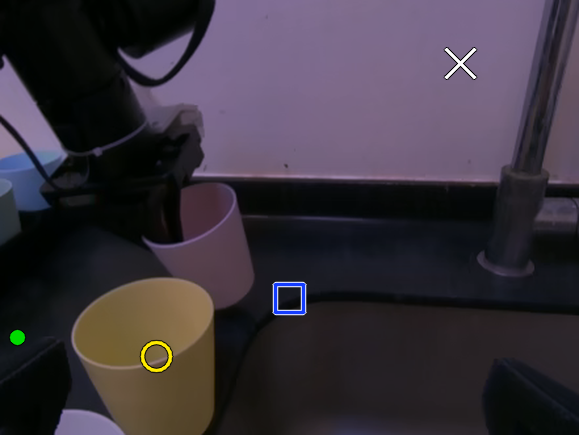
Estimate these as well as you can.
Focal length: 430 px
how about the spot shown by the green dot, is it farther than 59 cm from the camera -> No.
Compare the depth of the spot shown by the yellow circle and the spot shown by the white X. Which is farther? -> spot shown by the white X
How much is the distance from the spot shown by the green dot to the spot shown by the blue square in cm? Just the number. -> 24.1
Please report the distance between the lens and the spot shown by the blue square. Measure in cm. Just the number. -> 39.7
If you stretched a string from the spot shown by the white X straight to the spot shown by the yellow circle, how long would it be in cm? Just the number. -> 40.3
